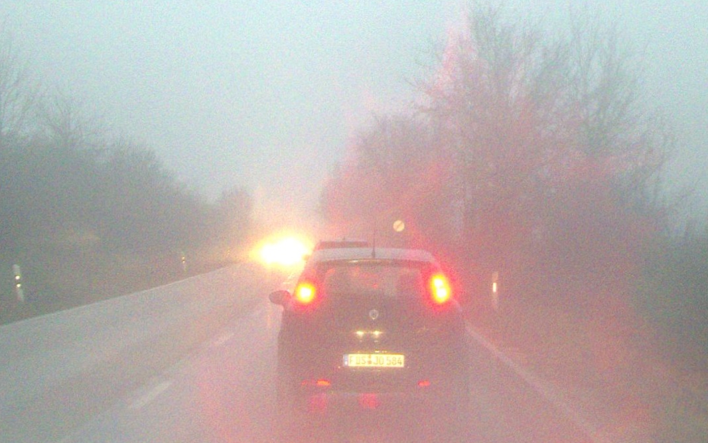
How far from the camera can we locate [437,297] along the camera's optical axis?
18.7 meters

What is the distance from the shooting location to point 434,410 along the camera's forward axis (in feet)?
60.7

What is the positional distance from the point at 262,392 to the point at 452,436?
5.28ft

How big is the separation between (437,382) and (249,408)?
155cm

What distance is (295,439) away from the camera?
60.8 feet

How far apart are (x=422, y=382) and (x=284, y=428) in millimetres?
1185

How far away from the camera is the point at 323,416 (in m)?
18.6

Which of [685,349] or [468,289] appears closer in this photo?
[468,289]

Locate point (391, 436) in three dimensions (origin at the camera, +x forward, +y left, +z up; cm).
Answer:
(1855, -30, -174)

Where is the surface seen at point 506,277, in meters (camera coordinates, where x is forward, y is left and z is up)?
(45.80, -3.08, -1.12)

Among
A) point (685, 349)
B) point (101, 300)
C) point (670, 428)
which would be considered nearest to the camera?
point (670, 428)

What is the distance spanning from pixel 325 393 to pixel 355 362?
36cm

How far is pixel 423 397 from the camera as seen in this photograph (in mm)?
18472

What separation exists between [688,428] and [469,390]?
6.74ft

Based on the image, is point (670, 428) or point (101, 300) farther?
point (101, 300)

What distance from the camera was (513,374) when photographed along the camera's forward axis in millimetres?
18477

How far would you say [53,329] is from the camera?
45.3 meters

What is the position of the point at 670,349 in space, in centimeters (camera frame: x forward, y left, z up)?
(4019, -561, -224)

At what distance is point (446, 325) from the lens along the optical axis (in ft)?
60.8

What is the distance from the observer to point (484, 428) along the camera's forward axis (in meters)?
18.4

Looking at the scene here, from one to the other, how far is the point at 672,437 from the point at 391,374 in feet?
8.39

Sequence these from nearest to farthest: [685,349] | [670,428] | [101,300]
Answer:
1. [670,428]
2. [685,349]
3. [101,300]
